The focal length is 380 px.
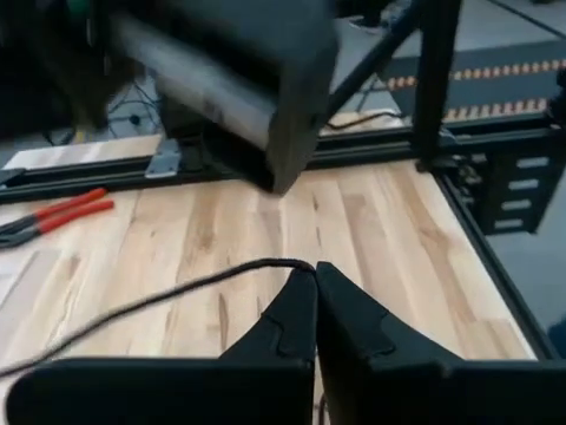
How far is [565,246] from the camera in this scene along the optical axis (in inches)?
56.53

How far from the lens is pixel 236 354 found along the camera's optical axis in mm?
59

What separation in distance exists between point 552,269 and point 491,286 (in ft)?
3.903

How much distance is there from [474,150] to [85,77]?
64.5cm

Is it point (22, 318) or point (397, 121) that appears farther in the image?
point (397, 121)

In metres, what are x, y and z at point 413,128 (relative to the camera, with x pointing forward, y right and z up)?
(0.599, 0.204, 0.132)

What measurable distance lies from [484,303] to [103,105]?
1.389 ft

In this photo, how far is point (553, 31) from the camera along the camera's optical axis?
304.2 centimetres

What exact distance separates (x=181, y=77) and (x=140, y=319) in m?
0.416

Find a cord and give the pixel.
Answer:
[136, 309]

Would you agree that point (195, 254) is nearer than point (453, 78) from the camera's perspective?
Yes

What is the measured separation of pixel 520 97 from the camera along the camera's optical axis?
7.311 feet

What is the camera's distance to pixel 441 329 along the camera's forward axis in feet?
1.276

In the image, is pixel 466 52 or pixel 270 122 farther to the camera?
pixel 466 52

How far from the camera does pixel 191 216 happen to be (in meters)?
0.576

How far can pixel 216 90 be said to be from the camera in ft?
0.253

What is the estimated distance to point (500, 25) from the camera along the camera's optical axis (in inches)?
128.23

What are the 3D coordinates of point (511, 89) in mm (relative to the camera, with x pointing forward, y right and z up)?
(2321, 1388, 750)
